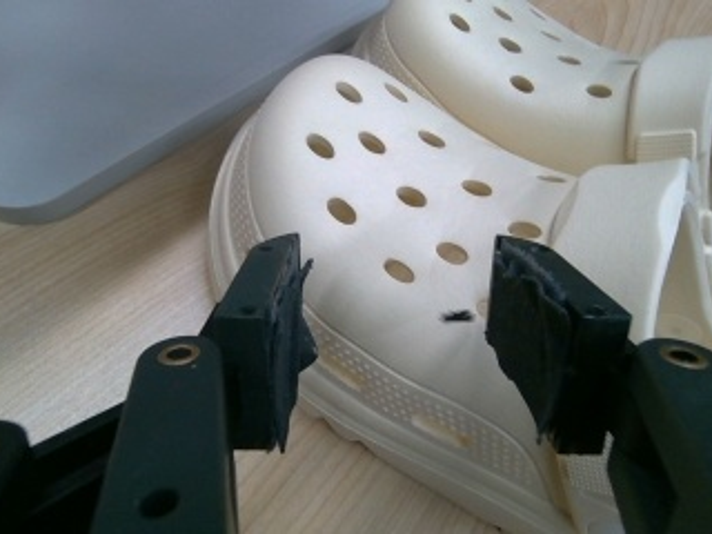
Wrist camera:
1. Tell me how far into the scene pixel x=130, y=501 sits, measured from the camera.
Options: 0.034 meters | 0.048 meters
0.048 meters
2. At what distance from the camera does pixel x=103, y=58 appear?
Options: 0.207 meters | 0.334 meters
0.207 meters
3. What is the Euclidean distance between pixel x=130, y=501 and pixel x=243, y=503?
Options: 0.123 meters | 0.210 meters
0.123 meters
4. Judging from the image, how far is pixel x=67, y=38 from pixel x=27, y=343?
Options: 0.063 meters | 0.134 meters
0.134 meters
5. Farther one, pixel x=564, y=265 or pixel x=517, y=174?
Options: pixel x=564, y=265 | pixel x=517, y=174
pixel x=517, y=174
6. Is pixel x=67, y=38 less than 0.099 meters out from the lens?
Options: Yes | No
No
